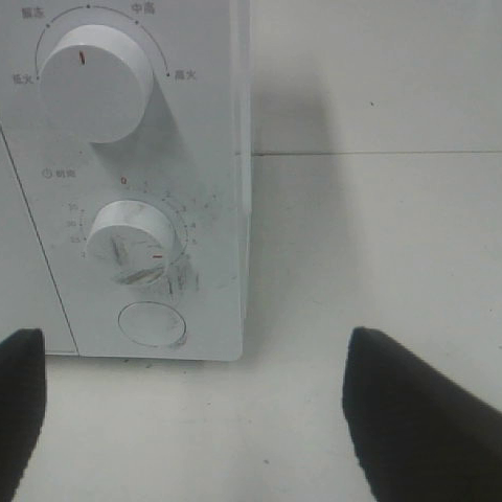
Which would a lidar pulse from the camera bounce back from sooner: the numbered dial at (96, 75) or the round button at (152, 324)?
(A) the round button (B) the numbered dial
B

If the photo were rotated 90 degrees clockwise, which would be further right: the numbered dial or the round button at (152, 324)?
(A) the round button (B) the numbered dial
B

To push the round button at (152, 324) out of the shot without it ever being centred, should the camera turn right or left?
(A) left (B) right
B

